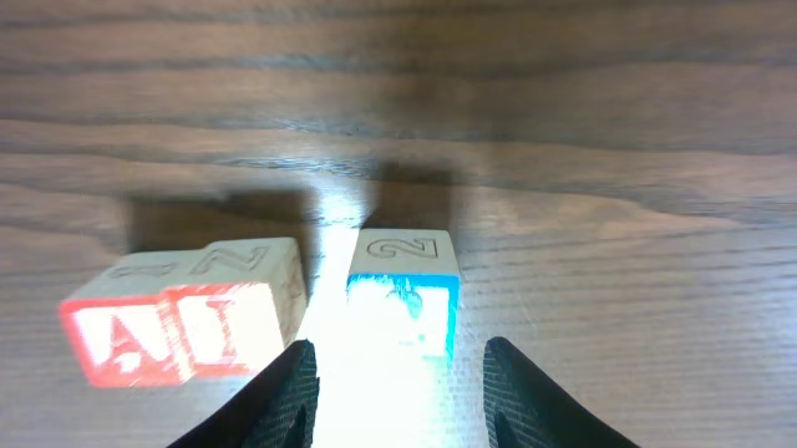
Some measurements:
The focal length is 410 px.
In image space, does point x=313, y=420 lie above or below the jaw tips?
below

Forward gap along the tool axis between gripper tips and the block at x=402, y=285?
roughly 1.6 centimetres

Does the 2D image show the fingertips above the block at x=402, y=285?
no

